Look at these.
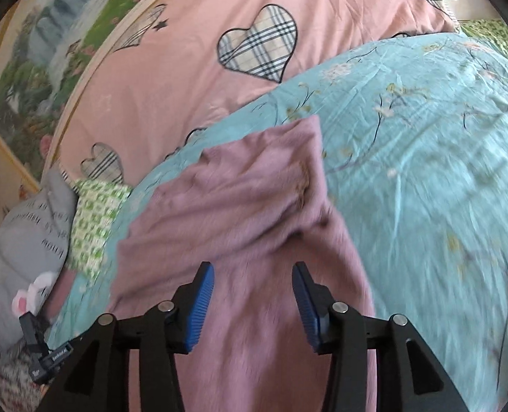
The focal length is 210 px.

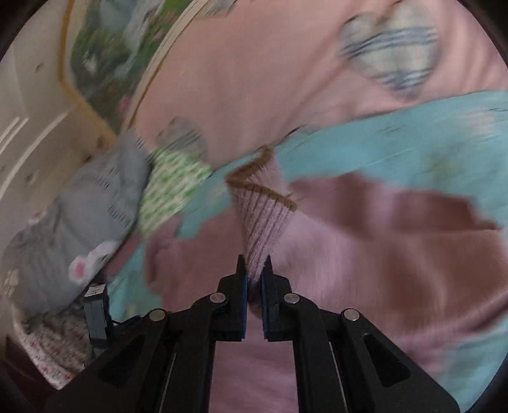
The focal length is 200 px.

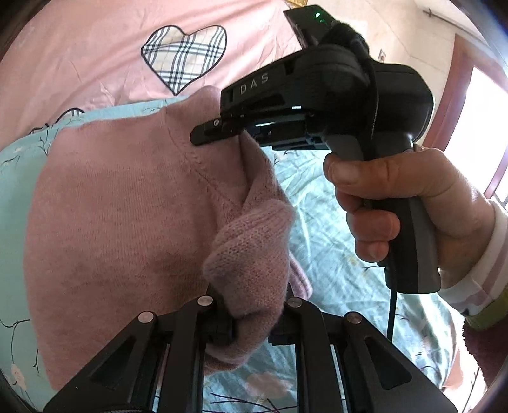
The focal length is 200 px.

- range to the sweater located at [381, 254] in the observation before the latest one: 166mm
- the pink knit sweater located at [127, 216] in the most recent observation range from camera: 132mm
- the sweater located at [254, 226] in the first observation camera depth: 223mm
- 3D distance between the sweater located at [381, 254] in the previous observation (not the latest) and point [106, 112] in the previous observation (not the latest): 1490mm
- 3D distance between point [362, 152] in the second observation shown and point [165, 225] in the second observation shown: 551mm
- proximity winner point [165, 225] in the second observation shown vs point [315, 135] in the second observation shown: point [315, 135] in the second observation shown
